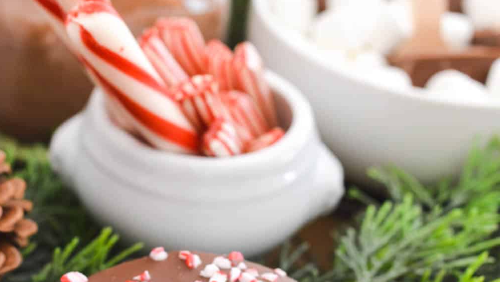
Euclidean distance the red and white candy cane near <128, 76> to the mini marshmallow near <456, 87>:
123 mm.
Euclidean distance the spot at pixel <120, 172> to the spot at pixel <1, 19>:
79 mm.
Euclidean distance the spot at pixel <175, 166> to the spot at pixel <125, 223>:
27 mm.
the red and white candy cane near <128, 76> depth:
385 mm.
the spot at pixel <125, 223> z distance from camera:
411 mm.
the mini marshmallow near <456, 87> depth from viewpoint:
454 mm.
